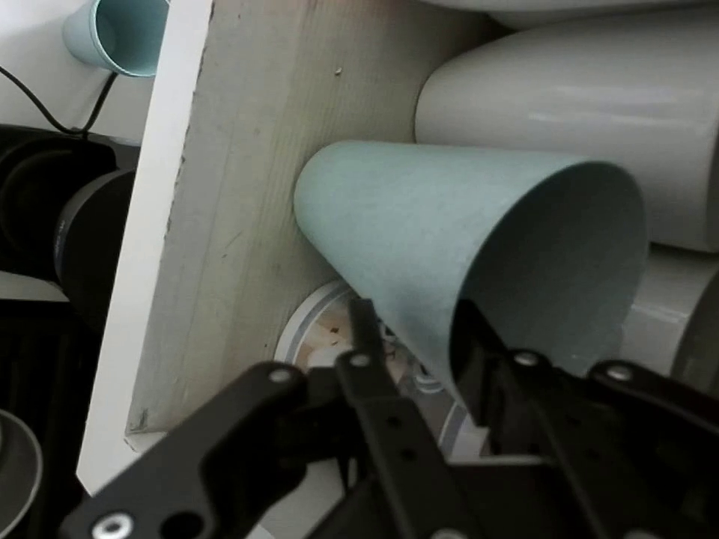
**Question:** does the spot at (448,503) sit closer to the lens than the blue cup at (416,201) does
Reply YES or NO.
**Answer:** YES

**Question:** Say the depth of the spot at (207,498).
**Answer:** about 8.5 centimeters

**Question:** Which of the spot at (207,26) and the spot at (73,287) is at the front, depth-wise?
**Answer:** the spot at (207,26)

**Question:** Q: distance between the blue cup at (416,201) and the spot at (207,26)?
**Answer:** about 11.2 centimeters

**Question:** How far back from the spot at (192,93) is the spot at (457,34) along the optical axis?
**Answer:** about 10.1 centimeters

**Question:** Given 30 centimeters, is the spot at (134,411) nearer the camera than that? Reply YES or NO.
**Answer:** YES

